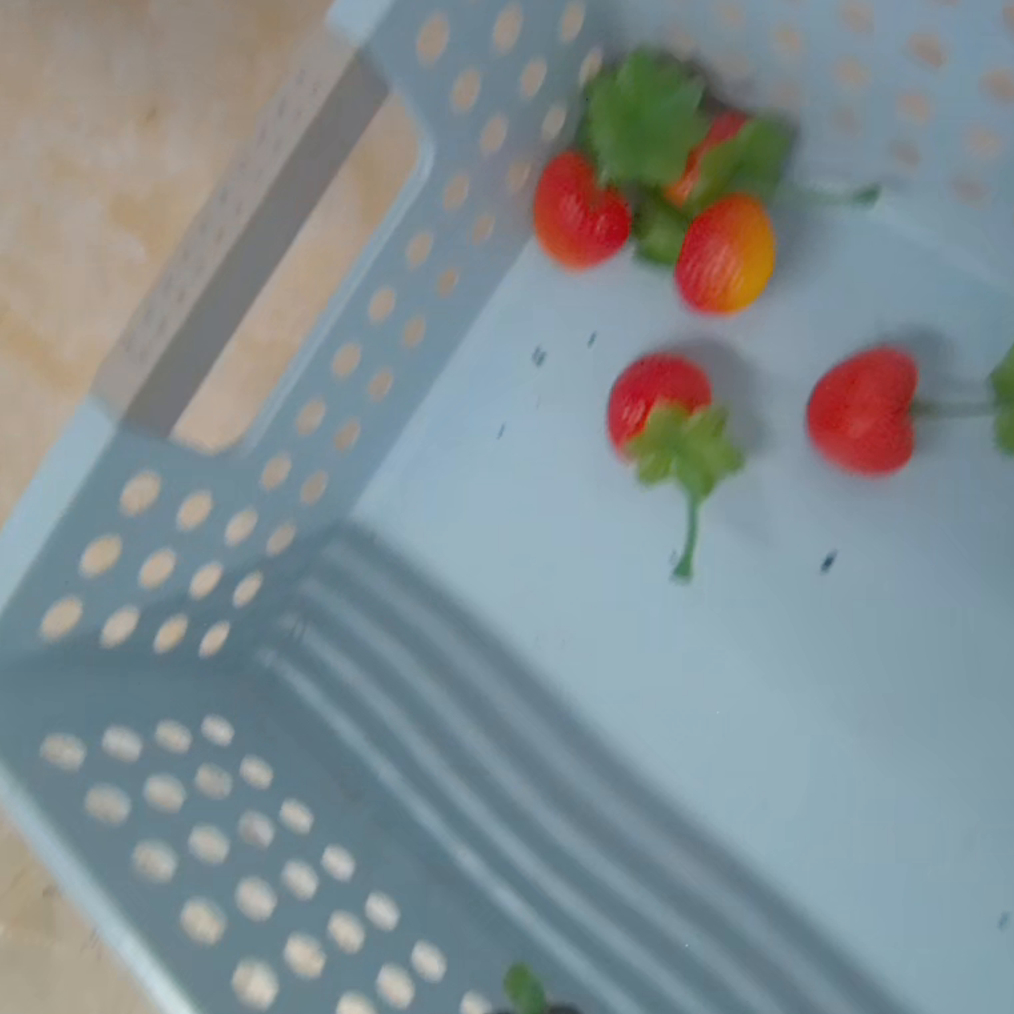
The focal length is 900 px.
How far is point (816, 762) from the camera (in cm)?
19.6
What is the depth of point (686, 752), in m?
0.205
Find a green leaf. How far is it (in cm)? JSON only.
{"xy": [648, 99], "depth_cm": 19.5}
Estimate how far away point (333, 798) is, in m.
0.216
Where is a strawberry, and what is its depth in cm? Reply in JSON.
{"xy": [585, 221], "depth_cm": 20.9}
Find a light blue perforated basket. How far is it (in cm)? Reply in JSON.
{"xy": [968, 826], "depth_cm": 18.5}
